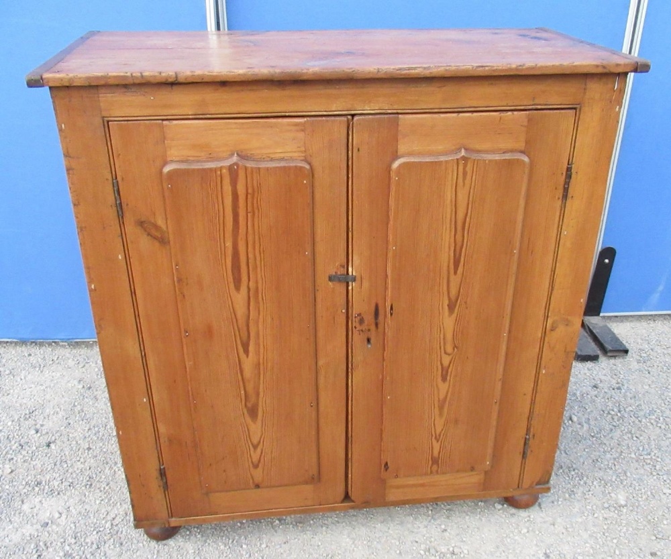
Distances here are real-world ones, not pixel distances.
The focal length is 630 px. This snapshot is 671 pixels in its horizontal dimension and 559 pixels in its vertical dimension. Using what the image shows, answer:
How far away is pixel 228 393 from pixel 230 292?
10.3 inches

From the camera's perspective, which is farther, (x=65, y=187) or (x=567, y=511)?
(x=65, y=187)

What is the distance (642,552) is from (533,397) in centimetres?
51

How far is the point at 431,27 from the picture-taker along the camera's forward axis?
2.09m

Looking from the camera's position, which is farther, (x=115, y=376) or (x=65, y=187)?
(x=65, y=187)

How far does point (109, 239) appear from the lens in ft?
4.20

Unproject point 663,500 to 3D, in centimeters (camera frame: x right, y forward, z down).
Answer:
(92, 177, 62)

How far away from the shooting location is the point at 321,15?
2.05 m

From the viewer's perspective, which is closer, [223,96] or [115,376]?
[223,96]

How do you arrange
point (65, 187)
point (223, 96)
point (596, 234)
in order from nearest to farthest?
point (223, 96) < point (596, 234) < point (65, 187)

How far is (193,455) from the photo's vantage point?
60.2 inches

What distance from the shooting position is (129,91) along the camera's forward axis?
1.16 meters

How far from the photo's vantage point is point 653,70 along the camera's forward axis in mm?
2186

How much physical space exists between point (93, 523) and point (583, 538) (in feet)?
4.31

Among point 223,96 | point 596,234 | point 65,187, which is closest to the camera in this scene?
point 223,96

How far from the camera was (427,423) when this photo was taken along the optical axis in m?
1.55

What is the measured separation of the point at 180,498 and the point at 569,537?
102cm

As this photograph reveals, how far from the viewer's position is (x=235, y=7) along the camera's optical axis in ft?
6.65

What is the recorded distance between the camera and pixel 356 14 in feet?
6.74

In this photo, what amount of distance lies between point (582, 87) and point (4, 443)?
1.93 metres

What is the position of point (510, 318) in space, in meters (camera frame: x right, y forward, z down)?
(0.40, 1.45, 0.09)

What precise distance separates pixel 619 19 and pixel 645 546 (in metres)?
1.65

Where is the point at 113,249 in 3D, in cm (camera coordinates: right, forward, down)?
(-45, 129, -6)
